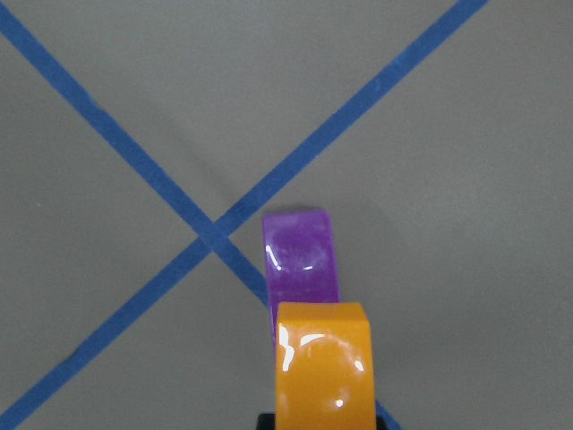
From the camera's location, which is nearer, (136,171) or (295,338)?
(295,338)

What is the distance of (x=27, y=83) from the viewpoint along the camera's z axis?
0.196 m

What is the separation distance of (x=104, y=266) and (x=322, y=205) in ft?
0.370

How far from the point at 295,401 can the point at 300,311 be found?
30 mm

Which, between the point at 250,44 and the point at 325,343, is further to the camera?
the point at 250,44

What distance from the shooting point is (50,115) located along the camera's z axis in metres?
0.198

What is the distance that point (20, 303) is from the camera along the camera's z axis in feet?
0.674

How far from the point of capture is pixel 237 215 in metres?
0.206

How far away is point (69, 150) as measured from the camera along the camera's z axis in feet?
0.655

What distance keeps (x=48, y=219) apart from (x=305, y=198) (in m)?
0.126

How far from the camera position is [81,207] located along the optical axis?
0.202m

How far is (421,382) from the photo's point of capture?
21.8 centimetres

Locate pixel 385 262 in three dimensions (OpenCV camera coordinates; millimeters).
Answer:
(50, 25, 211)

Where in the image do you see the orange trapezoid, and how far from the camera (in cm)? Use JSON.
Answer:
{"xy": [322, 367], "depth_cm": 13.7}

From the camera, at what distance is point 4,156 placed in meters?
0.199

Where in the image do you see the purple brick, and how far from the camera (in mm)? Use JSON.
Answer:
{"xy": [301, 256], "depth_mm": 184}

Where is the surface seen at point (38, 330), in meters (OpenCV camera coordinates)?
(-0.125, 0.058, 0.207)

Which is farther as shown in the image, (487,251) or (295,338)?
(487,251)

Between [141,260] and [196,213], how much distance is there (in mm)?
36
